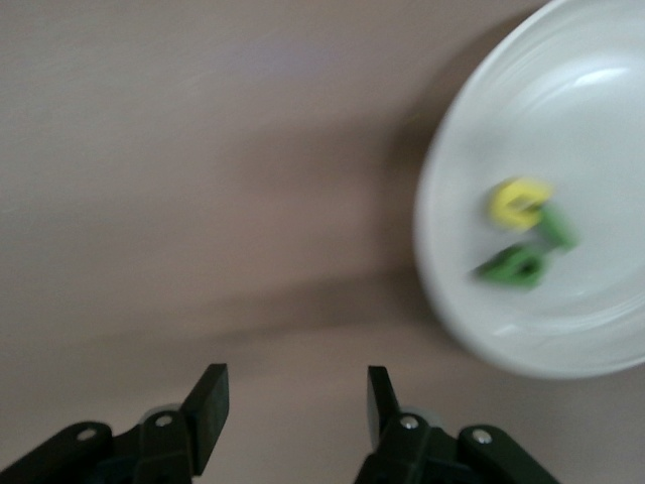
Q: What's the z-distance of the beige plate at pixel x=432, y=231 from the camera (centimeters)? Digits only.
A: 18.7
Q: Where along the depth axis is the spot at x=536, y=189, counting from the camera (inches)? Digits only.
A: 7.8
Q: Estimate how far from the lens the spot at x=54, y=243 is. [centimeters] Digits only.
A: 20.6
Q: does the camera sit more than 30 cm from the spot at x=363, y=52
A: No
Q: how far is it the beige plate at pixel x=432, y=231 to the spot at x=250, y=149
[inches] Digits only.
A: 3.9
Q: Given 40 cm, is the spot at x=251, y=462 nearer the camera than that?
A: Yes
